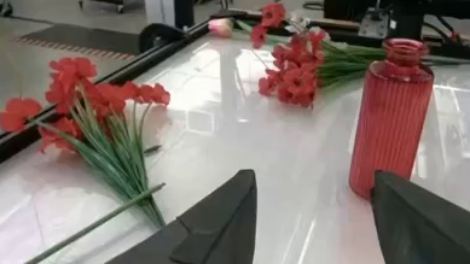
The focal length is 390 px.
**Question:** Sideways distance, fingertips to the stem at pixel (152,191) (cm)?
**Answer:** left: 11.7cm

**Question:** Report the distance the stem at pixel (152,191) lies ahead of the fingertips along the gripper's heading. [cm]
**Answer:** 18.5cm

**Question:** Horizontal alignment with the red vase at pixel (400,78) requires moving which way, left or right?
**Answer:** right

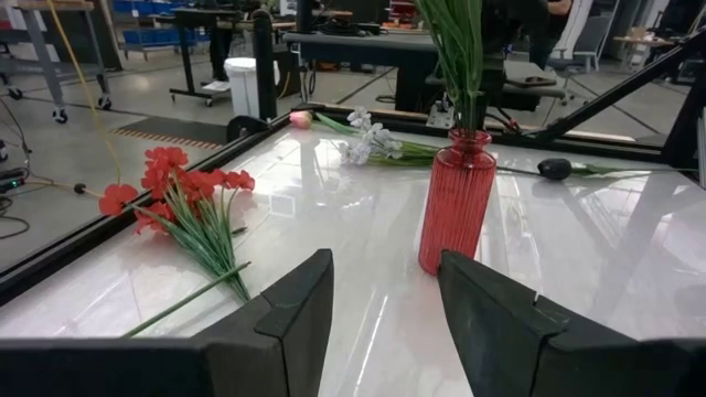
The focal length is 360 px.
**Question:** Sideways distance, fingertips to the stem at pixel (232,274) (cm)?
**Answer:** left: 12.1cm

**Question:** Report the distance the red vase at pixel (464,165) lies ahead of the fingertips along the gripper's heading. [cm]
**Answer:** 19.5cm

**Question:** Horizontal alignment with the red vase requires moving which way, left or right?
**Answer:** right

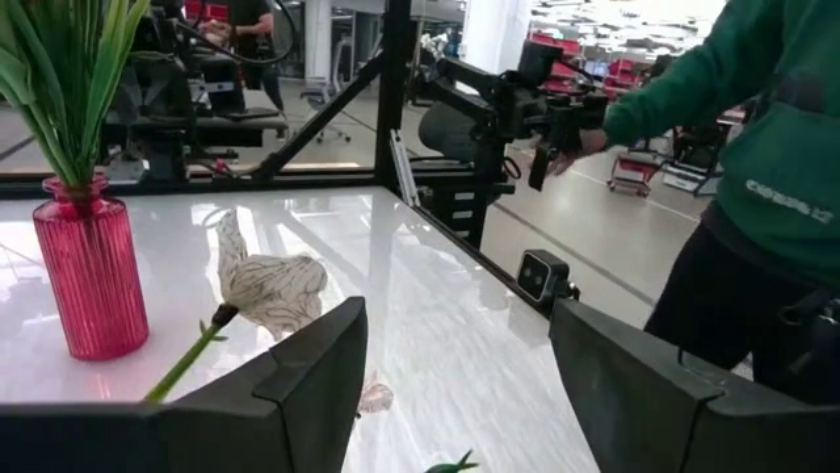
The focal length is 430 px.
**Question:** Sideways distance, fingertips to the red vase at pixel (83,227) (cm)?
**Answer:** left: 24.5cm

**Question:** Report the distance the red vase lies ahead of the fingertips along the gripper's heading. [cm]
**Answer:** 17.8cm

